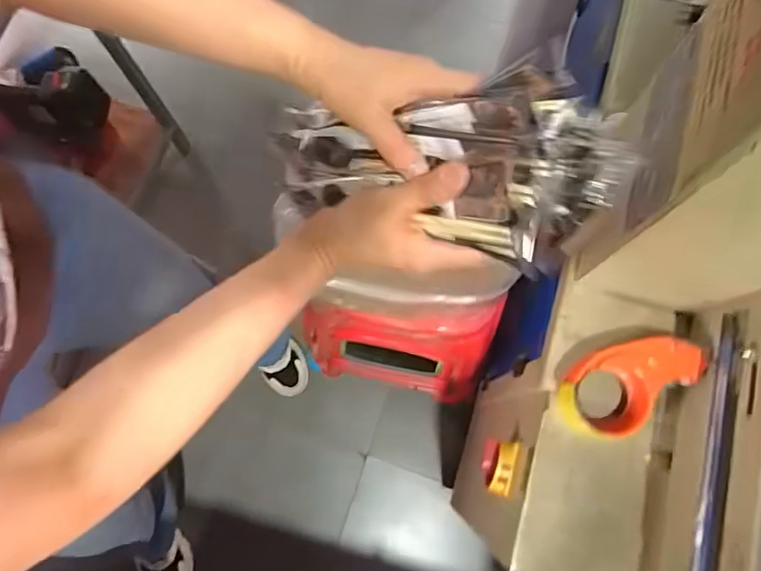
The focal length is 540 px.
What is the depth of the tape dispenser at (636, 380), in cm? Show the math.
Edges: (569, 426), (684, 339)
Actual size: about 15.9 cm
Apparent size = sqrt((684 - 569)^2 + (426 - 339)^2) = 144 px
Depth = focal length * actual size / apparent size = 540 * 15.9 / 144 = 59.6 cm
